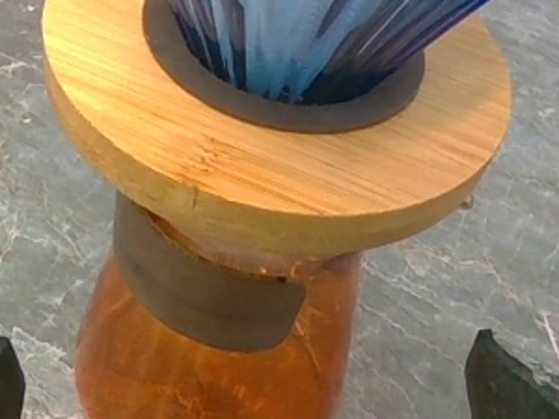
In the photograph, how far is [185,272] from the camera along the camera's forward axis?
179 millimetres

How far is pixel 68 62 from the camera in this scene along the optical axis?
0.15m

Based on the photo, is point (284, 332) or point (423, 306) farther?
point (423, 306)

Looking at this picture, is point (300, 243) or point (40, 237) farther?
point (40, 237)

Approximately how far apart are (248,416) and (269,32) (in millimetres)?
123

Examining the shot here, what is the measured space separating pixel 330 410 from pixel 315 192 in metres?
0.12

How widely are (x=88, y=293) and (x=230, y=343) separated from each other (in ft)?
0.36

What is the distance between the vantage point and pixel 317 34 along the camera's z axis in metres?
0.13

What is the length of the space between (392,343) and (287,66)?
17.8cm

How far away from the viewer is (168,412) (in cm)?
22.1

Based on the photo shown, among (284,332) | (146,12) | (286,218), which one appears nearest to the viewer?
(286,218)

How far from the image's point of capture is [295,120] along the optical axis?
0.15 m

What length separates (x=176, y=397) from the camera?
0.22 meters

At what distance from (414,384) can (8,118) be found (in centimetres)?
19.7

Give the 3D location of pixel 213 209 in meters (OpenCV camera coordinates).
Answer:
(-0.012, 0.000, 0.142)

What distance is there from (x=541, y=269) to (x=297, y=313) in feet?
0.60

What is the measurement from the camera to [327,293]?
0.20 m

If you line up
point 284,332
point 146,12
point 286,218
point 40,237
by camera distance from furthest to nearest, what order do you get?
point 40,237, point 284,332, point 146,12, point 286,218

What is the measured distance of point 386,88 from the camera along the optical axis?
166 millimetres

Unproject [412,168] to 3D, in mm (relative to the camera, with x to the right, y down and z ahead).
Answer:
(25, -7, 154)

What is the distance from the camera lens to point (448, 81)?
0.17 metres

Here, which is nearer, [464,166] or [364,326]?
[464,166]

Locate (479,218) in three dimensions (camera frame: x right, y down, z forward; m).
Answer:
(0.087, 0.005, 0.355)
